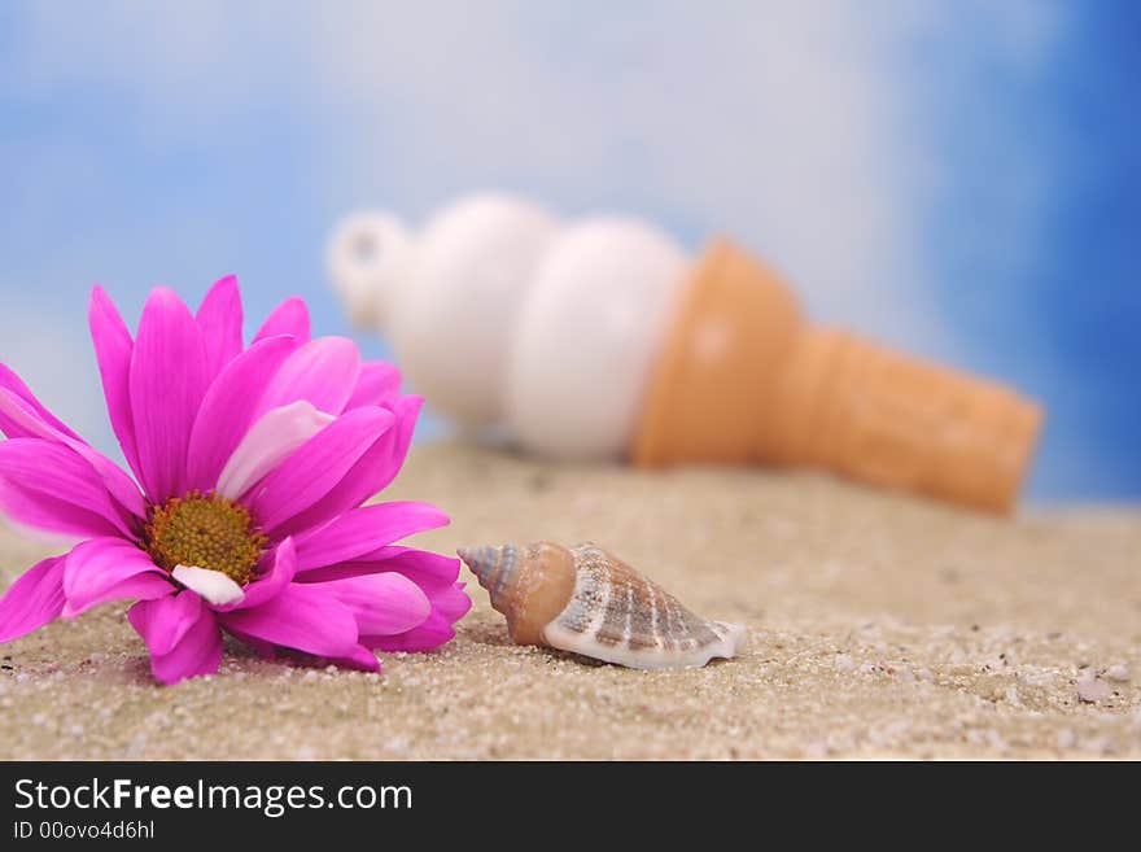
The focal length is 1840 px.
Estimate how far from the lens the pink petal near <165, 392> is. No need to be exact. around 22 cm
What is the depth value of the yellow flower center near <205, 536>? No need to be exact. around 22 cm
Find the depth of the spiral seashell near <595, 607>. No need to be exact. around 23 cm
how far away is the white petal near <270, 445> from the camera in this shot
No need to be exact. around 22 cm
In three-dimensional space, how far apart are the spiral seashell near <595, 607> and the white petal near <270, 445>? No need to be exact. around 4 cm
